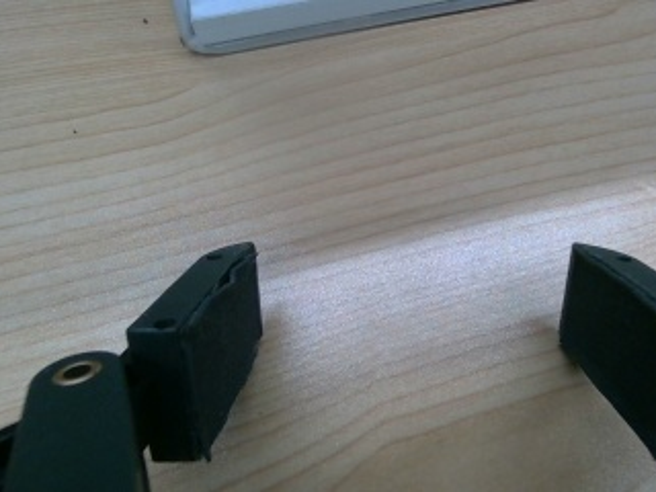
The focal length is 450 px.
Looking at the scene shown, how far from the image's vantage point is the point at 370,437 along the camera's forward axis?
0.093m

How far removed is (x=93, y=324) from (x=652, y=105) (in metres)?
0.173

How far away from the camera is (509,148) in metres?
0.128

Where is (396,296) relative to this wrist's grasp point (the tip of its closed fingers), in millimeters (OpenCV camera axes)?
(-3, 5, -4)

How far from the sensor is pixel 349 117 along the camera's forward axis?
13.8 cm

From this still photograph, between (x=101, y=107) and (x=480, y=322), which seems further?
(x=101, y=107)

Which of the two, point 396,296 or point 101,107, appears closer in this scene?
point 396,296

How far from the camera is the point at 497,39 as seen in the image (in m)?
0.153

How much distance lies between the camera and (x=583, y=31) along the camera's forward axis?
0.152m

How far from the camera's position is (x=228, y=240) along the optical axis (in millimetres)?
120

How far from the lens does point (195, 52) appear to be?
0.159 metres

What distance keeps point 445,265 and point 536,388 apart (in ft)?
0.115

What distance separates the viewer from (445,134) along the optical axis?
132 millimetres

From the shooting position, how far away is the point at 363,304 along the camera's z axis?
10.8 centimetres

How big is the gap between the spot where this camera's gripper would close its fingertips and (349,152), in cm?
4.2

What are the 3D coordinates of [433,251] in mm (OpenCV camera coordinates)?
(27, 1, 113)

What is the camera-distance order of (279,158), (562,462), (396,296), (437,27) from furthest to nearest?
(437,27)
(279,158)
(396,296)
(562,462)

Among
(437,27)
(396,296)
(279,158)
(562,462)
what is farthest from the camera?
(437,27)

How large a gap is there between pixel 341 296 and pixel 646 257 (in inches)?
3.13

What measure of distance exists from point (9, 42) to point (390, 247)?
0.158 m

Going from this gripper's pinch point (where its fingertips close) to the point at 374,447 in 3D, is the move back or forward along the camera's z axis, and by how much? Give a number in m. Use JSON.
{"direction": "back", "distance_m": 0.021}

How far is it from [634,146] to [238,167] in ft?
0.386

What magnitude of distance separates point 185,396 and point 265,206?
2.69 inches

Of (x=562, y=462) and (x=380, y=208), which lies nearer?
(x=562, y=462)

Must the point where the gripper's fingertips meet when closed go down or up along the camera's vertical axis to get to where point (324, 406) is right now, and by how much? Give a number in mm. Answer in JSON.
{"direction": "down", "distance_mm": 27}

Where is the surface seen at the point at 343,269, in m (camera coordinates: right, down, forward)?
(0.004, 0.006, 0.113)

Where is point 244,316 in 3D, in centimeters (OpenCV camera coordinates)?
(-1.5, 1.3, 8.5)
